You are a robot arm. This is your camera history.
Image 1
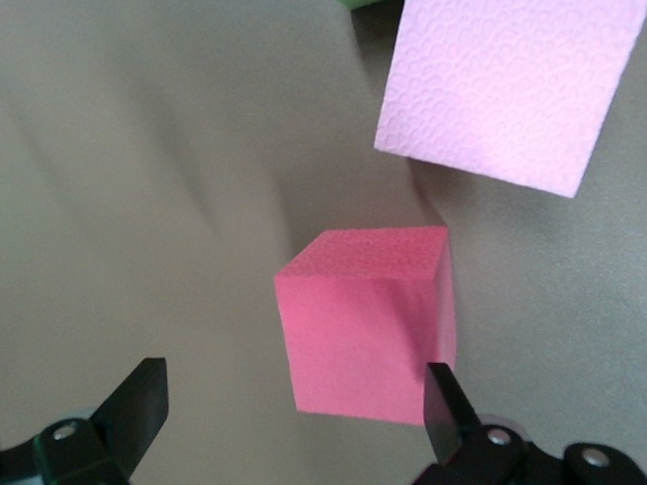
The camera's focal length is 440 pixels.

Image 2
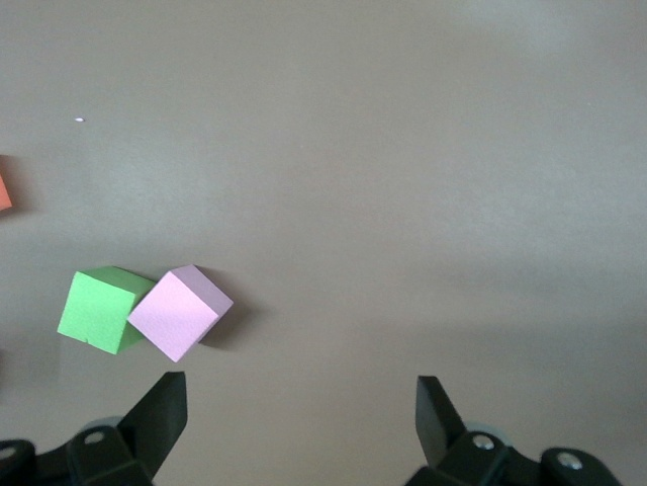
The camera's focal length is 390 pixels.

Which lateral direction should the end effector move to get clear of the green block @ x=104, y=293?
Right.
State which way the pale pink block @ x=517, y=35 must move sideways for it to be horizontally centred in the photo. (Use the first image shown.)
Left.
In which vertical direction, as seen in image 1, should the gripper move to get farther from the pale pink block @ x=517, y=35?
Down.
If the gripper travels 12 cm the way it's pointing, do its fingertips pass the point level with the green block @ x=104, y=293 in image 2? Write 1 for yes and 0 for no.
0
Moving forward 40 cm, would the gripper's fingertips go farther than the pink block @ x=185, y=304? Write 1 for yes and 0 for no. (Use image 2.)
1
